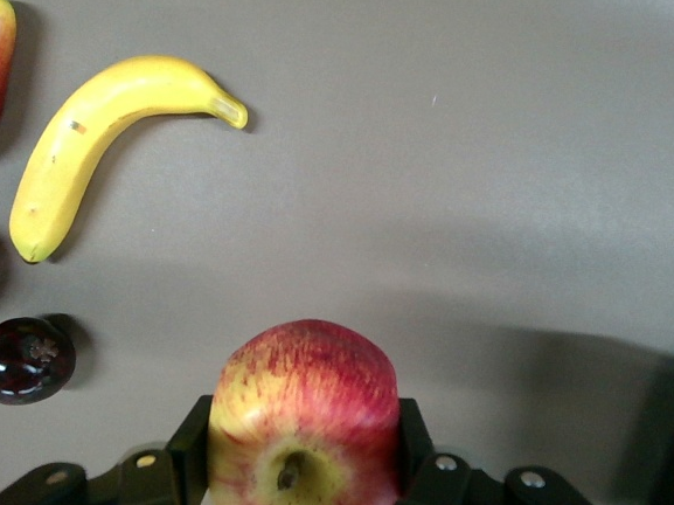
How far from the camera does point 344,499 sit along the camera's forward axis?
5.06 inches

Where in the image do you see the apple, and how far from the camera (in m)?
(304, 426), 0.127 m

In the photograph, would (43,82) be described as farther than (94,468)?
No

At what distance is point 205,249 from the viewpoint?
343 millimetres

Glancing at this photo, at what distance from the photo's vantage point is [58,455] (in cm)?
35.9

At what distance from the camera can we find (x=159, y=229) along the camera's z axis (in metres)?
0.34

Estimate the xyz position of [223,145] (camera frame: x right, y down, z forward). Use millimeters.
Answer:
(-84, -79, 336)

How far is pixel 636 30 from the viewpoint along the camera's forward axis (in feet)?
1.09

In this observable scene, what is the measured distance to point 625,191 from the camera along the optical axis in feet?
1.13

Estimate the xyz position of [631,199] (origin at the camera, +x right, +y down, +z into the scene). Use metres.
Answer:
(0.225, -0.041, 0.346)

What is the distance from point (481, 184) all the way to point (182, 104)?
8.74 inches

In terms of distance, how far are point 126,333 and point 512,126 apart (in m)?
0.33

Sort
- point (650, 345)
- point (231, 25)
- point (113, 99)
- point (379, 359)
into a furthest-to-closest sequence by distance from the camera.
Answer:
point (650, 345) > point (231, 25) > point (113, 99) > point (379, 359)

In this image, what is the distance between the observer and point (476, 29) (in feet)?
1.08

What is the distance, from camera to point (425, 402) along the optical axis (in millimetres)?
359

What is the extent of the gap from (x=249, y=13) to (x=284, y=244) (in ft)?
0.55

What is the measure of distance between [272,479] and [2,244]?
324 millimetres

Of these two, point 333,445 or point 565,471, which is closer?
point 333,445
